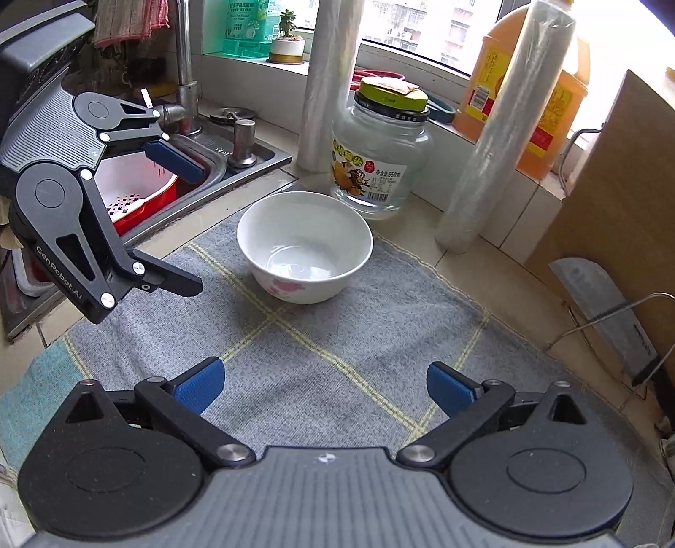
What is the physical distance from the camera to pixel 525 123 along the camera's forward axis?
21.5 cm

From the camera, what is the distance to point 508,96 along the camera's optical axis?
8.22 inches

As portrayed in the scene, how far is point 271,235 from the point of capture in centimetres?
28.2

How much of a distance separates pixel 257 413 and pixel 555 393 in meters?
0.186

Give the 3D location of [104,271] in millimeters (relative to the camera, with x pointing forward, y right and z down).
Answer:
(125, -108, -8)

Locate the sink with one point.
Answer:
(176,186)

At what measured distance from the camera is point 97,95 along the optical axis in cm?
14.1

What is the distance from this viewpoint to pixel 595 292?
22.2cm

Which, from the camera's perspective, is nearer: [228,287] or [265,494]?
[265,494]

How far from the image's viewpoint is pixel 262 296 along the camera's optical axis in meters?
0.263

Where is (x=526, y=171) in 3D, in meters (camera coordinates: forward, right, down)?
(0.294, 0.233, -0.136)

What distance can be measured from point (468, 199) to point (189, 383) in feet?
1.017

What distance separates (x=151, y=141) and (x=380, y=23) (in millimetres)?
470

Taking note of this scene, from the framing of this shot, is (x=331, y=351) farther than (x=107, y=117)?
Yes

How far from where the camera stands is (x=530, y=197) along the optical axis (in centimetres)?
30.3

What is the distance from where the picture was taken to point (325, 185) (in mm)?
386

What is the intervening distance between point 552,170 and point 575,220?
16.9 cm

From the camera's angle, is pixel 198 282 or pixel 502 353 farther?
pixel 502 353
